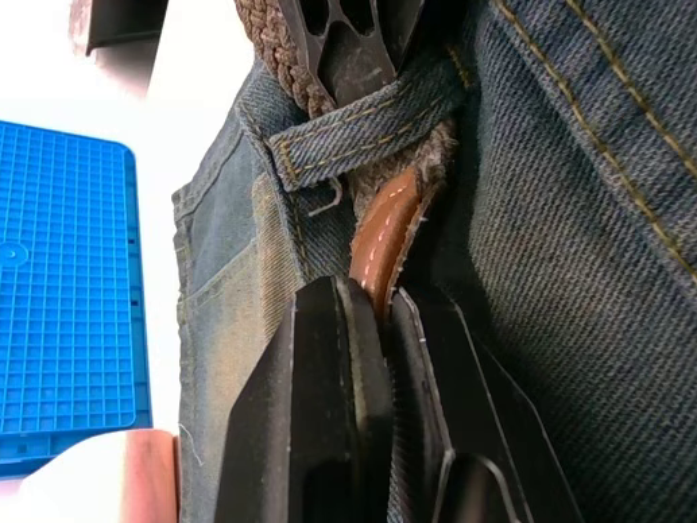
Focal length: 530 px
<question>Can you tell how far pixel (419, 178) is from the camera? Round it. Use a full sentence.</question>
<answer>Pixel (419, 178) appears at a camera distance of 9 cm.</answer>
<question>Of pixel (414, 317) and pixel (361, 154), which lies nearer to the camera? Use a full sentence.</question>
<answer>Of pixel (414, 317) and pixel (361, 154), the shallower in depth is pixel (414, 317).</answer>
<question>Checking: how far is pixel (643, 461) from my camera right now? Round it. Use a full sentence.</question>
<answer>The image puts pixel (643, 461) at a depth of 7 cm.</answer>
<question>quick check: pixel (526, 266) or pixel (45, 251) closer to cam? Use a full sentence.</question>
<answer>When pixel (526, 266) and pixel (45, 251) are compared by distance to the camera, the closer is pixel (526, 266).</answer>
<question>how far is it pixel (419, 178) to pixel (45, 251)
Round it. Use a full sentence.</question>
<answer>The segment joining pixel (419, 178) and pixel (45, 251) has a length of 50 cm.</answer>
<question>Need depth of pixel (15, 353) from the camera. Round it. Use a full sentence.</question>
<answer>The image puts pixel (15, 353) at a depth of 42 cm.</answer>
